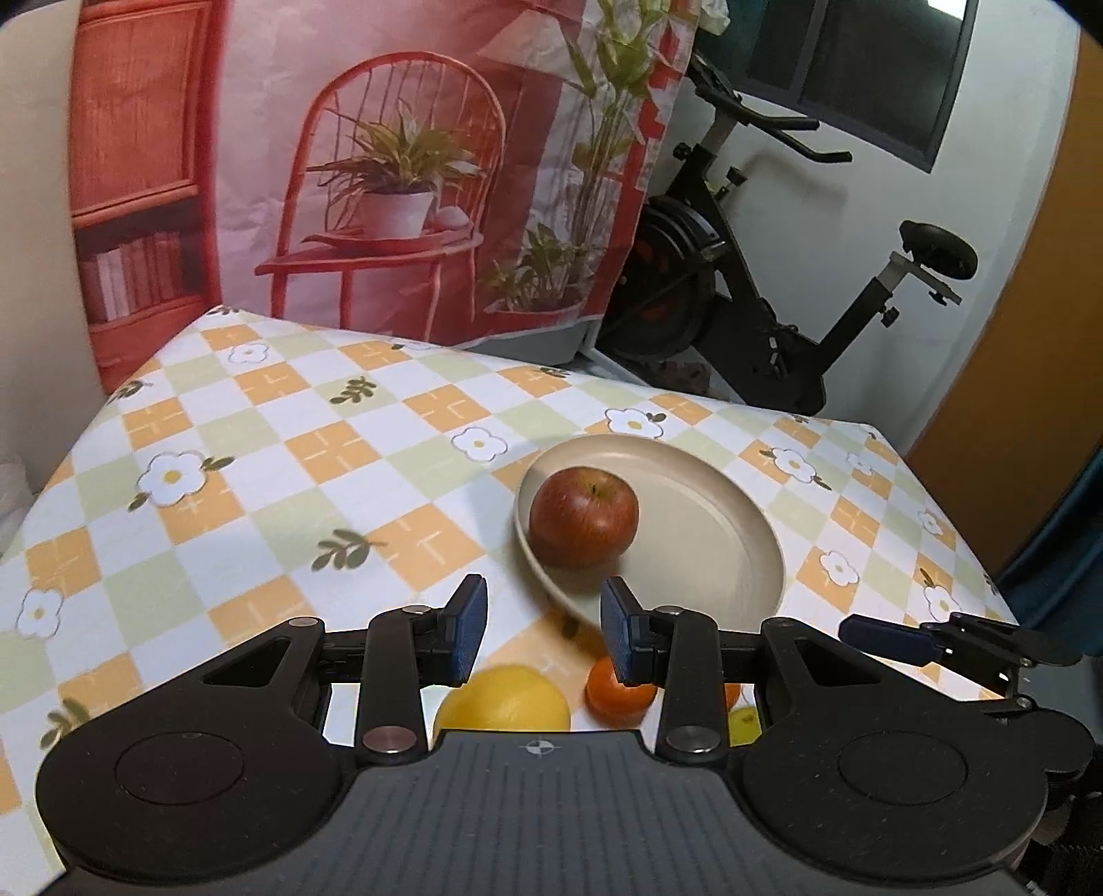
If the robot must leave behind whichever item appears nearer the bottom of the photo, which of the dark red apple or the lemon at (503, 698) does it take? The dark red apple
Picture a shutter sliding down over the image from the top. Which gets covered first: the dark red apple or the lemon? The dark red apple
